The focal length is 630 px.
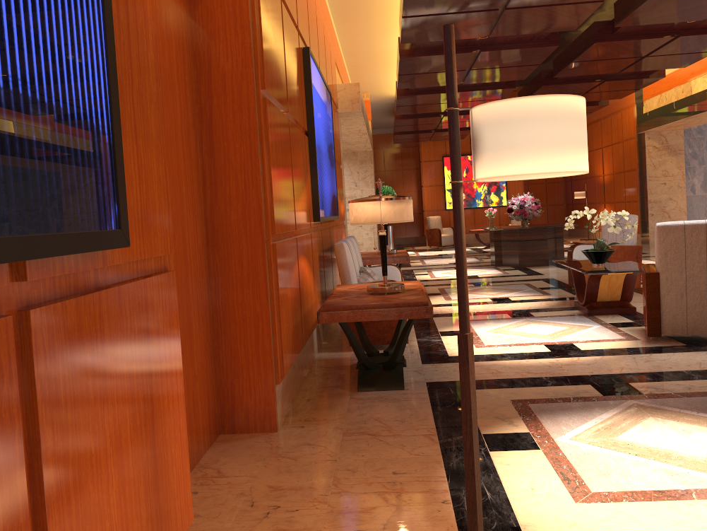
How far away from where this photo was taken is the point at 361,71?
43.0 feet

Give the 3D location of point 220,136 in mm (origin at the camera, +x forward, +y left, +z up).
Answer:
(3375, 726, 703)

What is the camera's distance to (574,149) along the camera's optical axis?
1.55 meters

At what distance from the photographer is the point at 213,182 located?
134 inches

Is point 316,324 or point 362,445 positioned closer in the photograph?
point 362,445

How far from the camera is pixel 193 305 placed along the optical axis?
3.16 metres

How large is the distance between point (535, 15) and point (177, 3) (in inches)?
199

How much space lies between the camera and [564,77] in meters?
11.0

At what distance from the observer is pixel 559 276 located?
32.4 ft

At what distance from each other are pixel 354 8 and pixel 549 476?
7.90m

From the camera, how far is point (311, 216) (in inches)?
203

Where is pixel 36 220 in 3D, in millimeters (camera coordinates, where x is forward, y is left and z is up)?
(1035, 527, 75)

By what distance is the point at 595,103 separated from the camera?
14.0 metres

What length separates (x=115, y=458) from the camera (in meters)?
1.40

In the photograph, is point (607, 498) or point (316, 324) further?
point (316, 324)

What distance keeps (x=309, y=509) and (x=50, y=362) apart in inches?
65.3

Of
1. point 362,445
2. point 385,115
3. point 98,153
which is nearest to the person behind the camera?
point 98,153

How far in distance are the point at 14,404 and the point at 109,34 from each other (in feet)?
2.56

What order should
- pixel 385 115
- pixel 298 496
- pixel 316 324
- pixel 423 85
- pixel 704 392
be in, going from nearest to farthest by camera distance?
pixel 298 496, pixel 704 392, pixel 316 324, pixel 423 85, pixel 385 115

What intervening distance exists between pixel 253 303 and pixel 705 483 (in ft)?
7.41

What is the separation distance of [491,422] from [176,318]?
216cm

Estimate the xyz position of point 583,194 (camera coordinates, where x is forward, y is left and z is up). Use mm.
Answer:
(17993, -6615, 2058)
